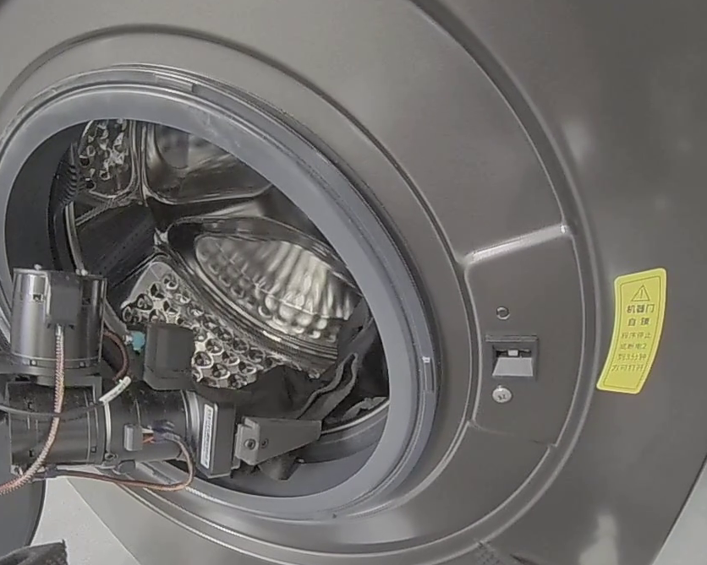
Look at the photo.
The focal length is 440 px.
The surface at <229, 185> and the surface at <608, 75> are 18.0 in apart.
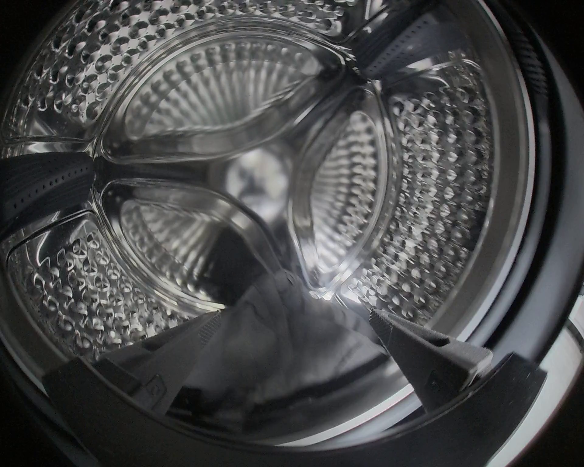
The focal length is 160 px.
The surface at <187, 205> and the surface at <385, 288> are 13.0 in apart.
